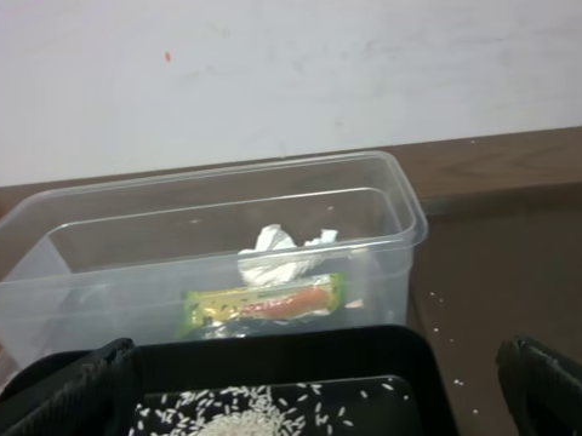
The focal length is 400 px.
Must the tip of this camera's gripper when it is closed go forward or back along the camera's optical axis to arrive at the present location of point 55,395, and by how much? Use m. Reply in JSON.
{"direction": "back", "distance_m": 0.026}

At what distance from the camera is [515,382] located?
0.280ft

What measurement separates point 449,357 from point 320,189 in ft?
0.56

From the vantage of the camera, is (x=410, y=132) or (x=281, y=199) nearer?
(x=281, y=199)

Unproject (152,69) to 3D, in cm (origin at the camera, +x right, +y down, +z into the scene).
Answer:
(-19.3, -20.7, 56.2)

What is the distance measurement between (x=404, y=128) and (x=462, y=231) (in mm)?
247

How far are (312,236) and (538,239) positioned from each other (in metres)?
0.22

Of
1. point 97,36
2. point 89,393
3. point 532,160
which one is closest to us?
point 89,393

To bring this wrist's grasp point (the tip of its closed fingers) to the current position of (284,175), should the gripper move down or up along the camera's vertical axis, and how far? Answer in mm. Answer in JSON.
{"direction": "up", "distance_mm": 71}

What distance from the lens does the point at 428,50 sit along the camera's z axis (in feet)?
1.73

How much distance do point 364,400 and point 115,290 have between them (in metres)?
0.17

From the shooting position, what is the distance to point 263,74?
0.56 m

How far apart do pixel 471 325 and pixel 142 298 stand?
0.23 m

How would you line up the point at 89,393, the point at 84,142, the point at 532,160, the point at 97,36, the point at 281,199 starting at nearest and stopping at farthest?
the point at 89,393, the point at 281,199, the point at 532,160, the point at 97,36, the point at 84,142

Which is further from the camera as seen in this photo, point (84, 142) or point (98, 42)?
point (84, 142)

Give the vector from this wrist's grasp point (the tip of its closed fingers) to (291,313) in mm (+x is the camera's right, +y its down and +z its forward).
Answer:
(-5, 33, 181)

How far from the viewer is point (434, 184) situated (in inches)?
18.92

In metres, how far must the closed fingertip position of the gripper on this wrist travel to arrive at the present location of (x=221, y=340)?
0.18

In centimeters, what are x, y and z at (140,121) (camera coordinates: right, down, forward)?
(-22.3, -14.3, 60.1)

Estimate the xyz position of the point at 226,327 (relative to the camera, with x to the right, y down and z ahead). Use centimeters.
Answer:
(-4.6, 7.8, 28.4)

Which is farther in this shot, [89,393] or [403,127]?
[403,127]

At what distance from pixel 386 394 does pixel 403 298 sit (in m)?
0.06

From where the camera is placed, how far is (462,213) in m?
0.42

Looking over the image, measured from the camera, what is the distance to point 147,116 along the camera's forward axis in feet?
1.96

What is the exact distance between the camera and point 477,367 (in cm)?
26.0

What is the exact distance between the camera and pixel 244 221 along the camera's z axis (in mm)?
373

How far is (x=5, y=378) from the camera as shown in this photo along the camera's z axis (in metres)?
0.31
